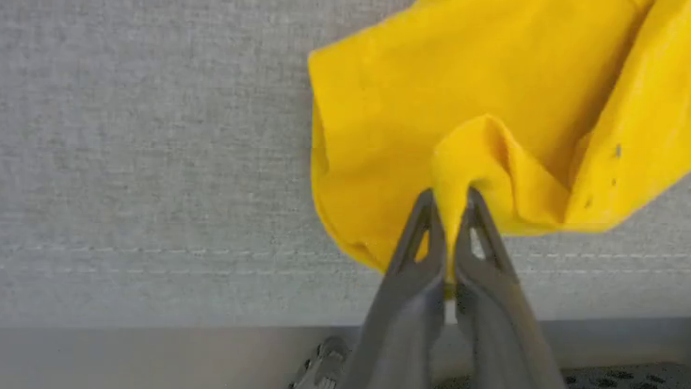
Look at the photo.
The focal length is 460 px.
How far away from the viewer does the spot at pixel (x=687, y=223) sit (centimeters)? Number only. 15.4
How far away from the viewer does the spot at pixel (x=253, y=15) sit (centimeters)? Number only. 13.8
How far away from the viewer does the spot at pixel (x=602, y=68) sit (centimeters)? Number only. 13.6
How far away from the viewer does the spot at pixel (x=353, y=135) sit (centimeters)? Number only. 13.8
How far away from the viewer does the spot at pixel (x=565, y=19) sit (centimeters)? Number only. 13.4
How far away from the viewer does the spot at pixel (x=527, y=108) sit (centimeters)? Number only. 13.8
